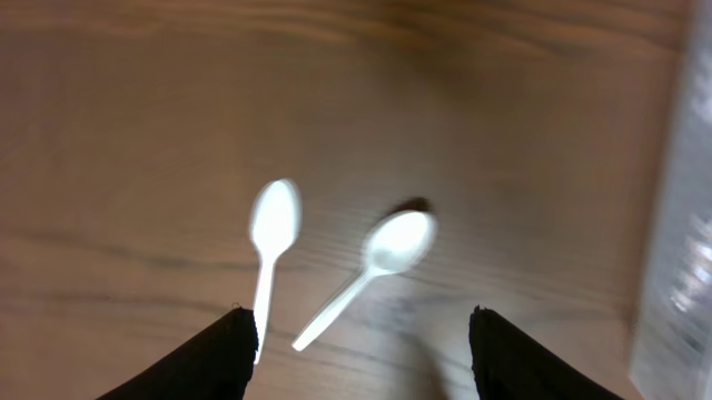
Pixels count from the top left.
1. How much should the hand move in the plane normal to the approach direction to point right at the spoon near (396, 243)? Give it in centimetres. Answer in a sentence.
Move the gripper 3 cm to the right and 8 cm down.
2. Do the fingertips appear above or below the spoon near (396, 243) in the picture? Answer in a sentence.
In the picture, the fingertips are below the spoon near (396, 243).
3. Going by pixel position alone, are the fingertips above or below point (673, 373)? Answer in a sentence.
In the shot, the fingertips are above point (673, 373).
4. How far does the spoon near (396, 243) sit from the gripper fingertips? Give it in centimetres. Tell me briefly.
Around 19 cm, I'd say.
